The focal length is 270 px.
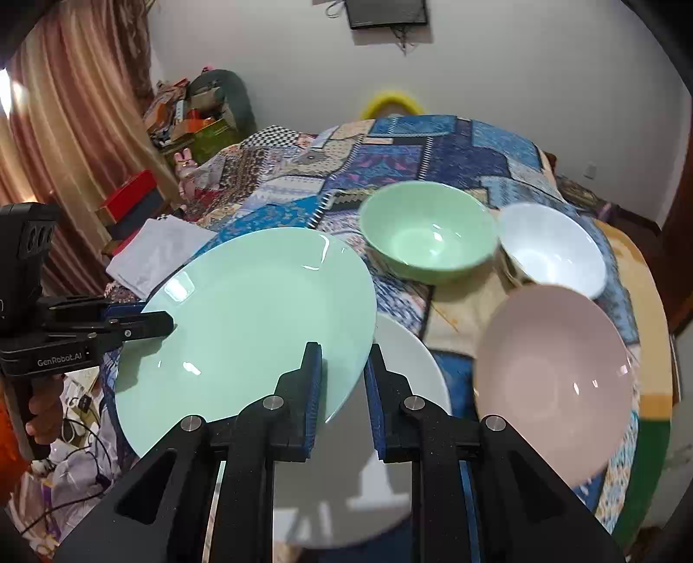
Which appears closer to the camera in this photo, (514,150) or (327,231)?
(327,231)

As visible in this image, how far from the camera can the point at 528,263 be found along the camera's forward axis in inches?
10.01

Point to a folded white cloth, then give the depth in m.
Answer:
(156, 256), 0.669 m

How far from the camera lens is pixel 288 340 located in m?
0.15

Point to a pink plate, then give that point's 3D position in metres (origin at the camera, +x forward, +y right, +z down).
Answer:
(555, 373), at (0.167, 0.187, 0.073)

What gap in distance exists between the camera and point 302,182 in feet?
1.93

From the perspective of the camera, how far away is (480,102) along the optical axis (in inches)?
39.76

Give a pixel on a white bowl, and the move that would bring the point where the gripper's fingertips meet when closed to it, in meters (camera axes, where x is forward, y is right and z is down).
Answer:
[550,251], offset (0.123, 0.260, -0.082)

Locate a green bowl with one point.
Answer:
(429, 243)

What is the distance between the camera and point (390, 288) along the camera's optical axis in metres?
0.25

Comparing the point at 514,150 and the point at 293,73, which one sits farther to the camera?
the point at 293,73

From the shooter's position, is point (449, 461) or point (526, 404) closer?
point (449, 461)

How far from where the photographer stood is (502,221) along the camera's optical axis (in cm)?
24.5

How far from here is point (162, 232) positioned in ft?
2.32

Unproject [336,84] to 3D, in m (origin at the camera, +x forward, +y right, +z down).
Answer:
(1.192, -0.014, -1.150)

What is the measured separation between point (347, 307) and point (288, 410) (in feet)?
0.24

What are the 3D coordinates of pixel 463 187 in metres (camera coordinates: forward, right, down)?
(0.447, 0.238, -0.193)

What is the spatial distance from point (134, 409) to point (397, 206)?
0.32 m

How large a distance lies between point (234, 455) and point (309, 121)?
5.738 ft

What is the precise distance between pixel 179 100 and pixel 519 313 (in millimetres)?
1978

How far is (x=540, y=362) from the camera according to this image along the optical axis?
0.581 ft

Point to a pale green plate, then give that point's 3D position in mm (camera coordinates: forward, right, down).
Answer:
(260, 321), at (159, -48, 20)

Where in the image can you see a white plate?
(426,374)
